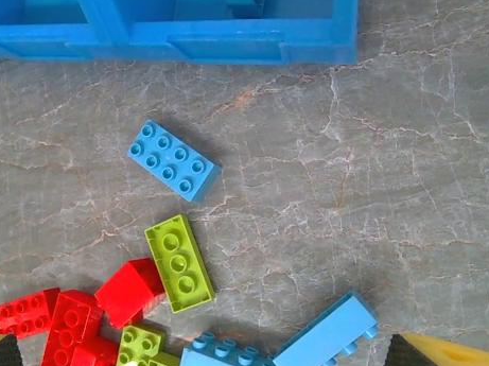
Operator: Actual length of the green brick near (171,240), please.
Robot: Best guess, 6.4 centimetres.
